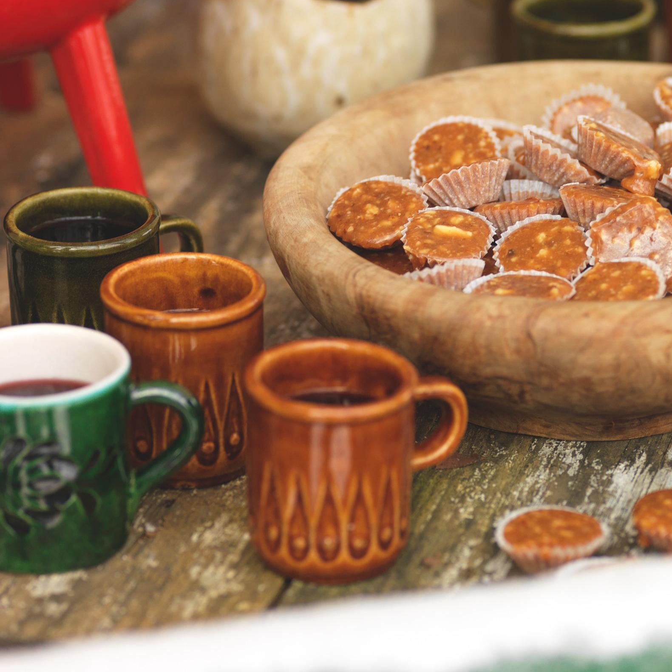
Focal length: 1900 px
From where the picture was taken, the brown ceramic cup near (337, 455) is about 0.49 meters away.
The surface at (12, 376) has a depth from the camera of 0.51 meters.
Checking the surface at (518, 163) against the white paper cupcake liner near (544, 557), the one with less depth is the white paper cupcake liner near (544, 557).
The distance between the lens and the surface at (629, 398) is 0.51 meters.
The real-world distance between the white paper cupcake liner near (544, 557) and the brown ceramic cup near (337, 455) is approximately 0.06 meters.
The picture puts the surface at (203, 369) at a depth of 0.52 meters.
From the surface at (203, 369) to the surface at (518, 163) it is 0.13 meters.
